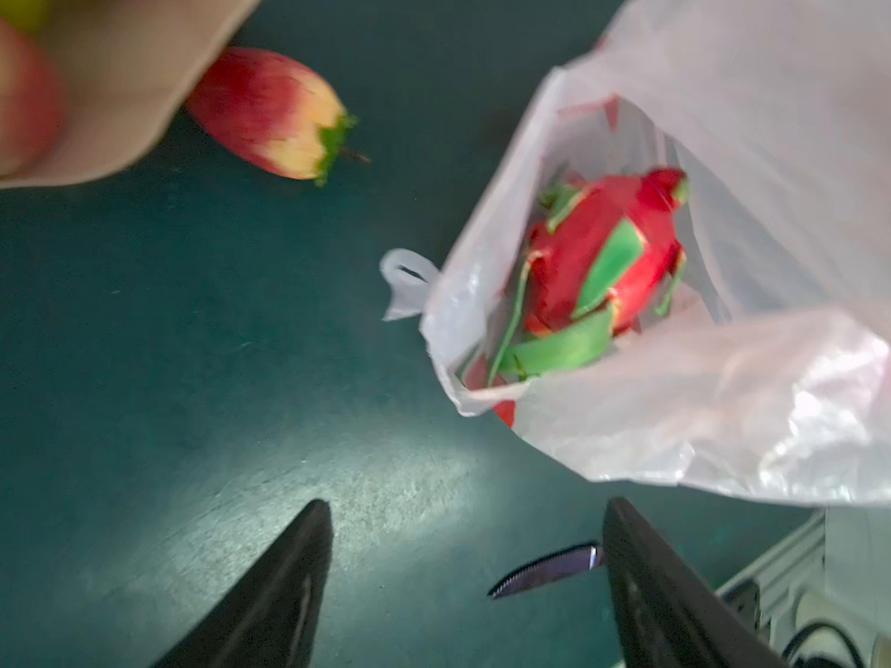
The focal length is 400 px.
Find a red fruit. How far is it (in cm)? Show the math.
Position in the image: (265, 112)
Edge pixels: (244, 160), (299, 63)
Span in pixels = √((299 − 244)² + (160 − 63)²) = 112 px
True span ≈ 5.2 cm
Distance = focal length × true span / span in pixels = 400 × 5.2 / 112 = 18.6 cm
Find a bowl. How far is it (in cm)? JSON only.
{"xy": [149, 77], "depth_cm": 14.9}
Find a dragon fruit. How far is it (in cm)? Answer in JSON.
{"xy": [599, 263], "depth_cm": 23.9}
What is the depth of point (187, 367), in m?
0.207
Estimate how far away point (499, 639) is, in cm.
31.7
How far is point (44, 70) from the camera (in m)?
0.127
